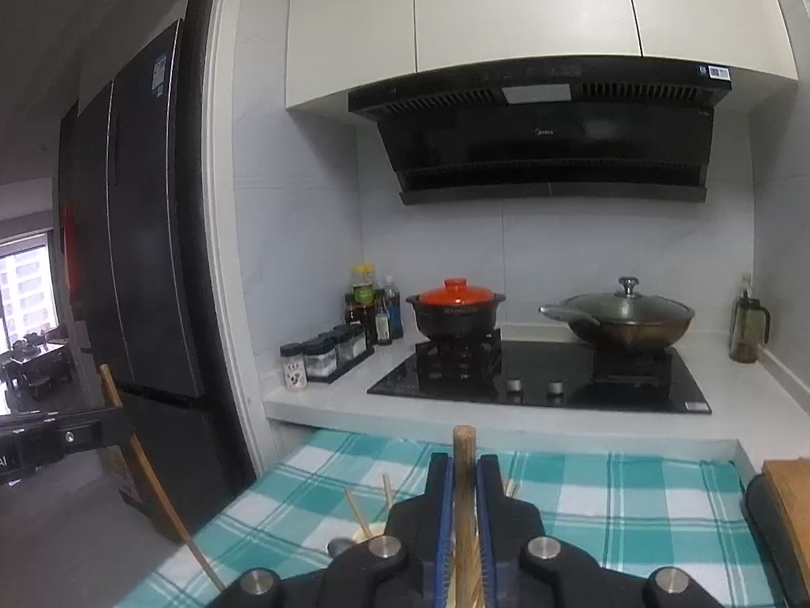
Q: Tell me if the red-lidded pot would slide into a 18 inches opening without touching the sides. (yes/no)
A: yes
